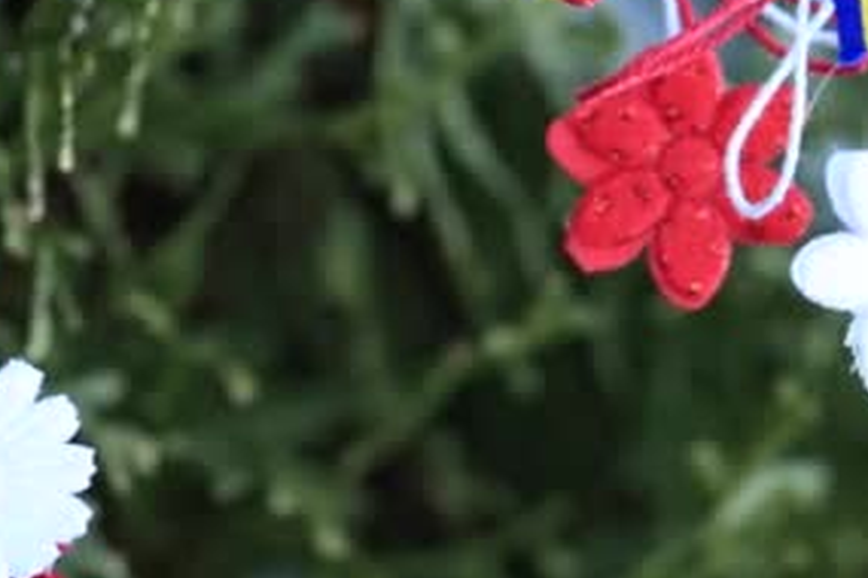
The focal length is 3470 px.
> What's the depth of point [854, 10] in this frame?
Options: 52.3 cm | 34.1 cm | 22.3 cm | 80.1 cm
34.1 cm
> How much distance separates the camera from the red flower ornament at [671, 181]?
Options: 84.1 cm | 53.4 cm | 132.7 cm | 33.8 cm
33.8 cm
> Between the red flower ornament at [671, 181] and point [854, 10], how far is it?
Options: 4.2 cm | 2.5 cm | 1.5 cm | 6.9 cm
2.5 cm
